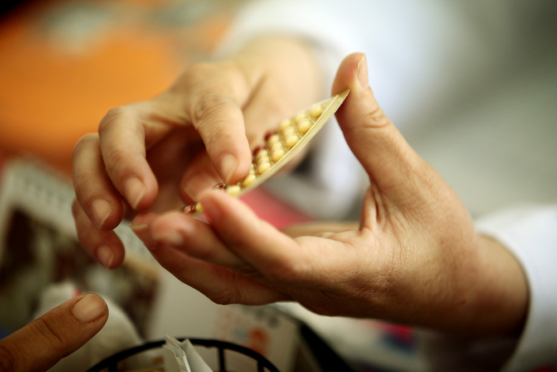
(1) What is the direct line distance between pixel <36, 241> and the blister pack at <280, 146>? Measure in m.
Solution: About 0.163 meters.
(2) Estimate the camera's range to the blister pack at <280, 146>. Measure in m.
Solution: About 0.181 meters.
(3) How far does pixel <352, 124> lie from the point of view of this shot? Measure in m.
Solution: About 0.185 meters.
(4) Depth estimate for pixel <117, 135>, please. Measure in m.
Solution: About 0.173 meters.
(5) Does pixel <176, 170> fall at a range of less than 0.46 meters from the camera? Write 1 for yes and 0 for no.
Solution: 1
(6) how far is pixel <176, 170> from pixel <352, 124> in real life
Measure in m.
Solution: About 0.095 meters.
